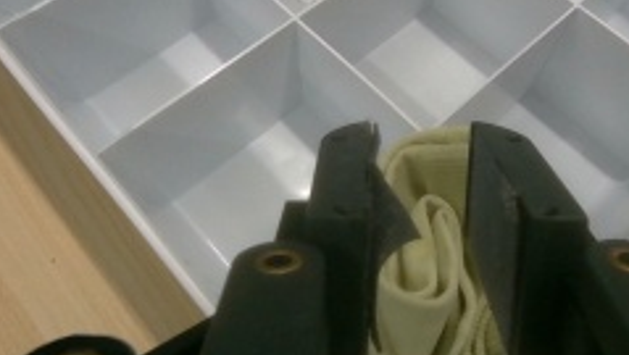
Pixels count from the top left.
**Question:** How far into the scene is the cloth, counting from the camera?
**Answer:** 0.148 m

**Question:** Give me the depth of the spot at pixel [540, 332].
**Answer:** 0.076 m

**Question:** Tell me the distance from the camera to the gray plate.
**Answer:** Gray plate not visible

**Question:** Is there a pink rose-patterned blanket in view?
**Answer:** No

